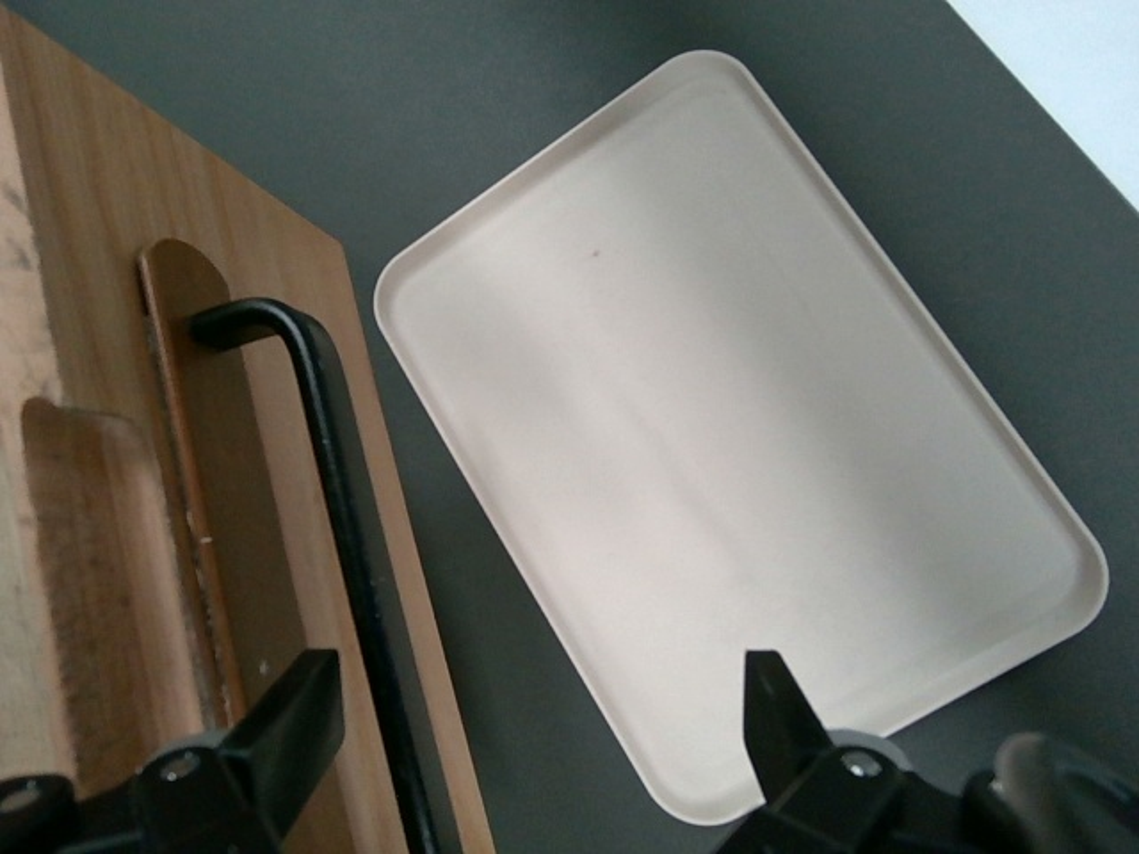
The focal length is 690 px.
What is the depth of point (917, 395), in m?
0.377
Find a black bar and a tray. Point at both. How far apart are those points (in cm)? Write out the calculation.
Black bar: pixel (346, 534), depth ≈ 15.5 cm
Tray: pixel (710, 408), depth ≈ 39.8 cm
Offset in the image plane ≈ 13.4 cm
Depth offset = 39.8 - 15.5 = 24.3 cm
Distance = √(offset in the image plane² + depth offset²) = √(13.4² + 24.3²) = 27.7 cm
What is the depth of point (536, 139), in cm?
43.1
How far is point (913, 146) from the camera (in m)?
0.385
